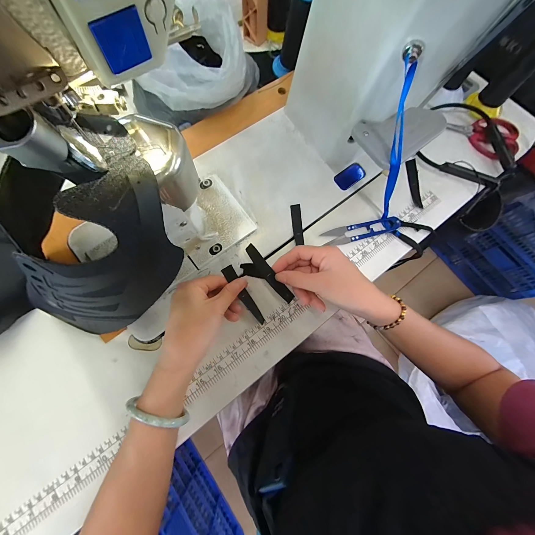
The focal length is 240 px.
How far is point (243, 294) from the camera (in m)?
0.295
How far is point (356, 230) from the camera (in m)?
0.344
